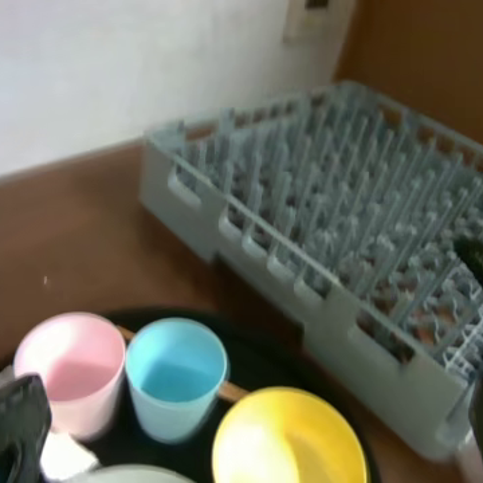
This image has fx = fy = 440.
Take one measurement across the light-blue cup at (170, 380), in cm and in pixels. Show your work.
True size ≈ 7.9 cm
Edge pixels: (129, 391), (228, 366)
Size in the image = √((228 - 129)² + (391 - 366)²) = 102 px
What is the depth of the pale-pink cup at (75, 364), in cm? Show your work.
True size ≈ 9.3 cm
Edge pixels: (44, 321), (113, 417)
Size in the image = √((113 - 44)² + (417 - 321)²) = 118 px
Distance from the camera = focal length × true size / size in the image = 440 × 9.3 / 118 = 34.7 cm
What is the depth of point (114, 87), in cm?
67.3
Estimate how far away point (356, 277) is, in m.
0.548
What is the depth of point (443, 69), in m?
0.943
